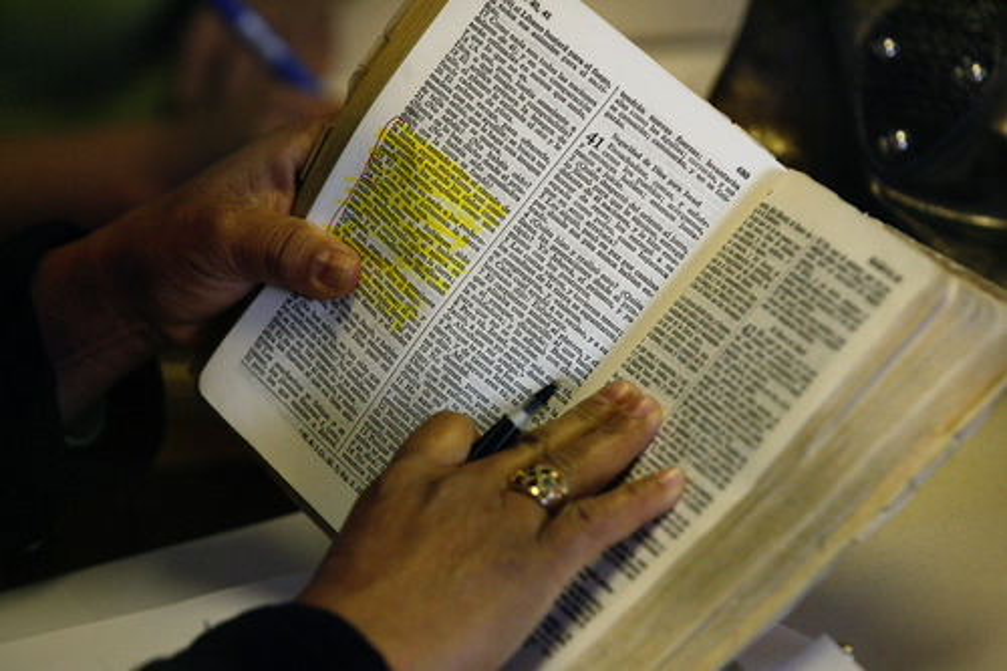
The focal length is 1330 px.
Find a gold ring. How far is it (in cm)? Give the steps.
Position in the image: (540, 484)
Endpoints: (514, 472), (564, 496)
Size in the image = √((564 - 514)² + (496 - 472)²) = 55 px
Physical size ≈ 2.0 cm
Depth = focal length × physical size / size in the image = 1330 × 2.0 / 55 = 48.4 cm
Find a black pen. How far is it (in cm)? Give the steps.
Position in the image: (510, 426)
Endpoints: (470, 460), (556, 385)
Size in the image = √((556 - 470)² + (460 - 385)²) = 114 px
Physical size ≈ 4.3 cm
Depth = focal length × physical size / size in the image = 1330 × 4.3 / 114 = 50.2 cm
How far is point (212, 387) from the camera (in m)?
0.572
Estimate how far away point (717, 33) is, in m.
0.737
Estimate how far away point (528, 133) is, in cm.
52.8
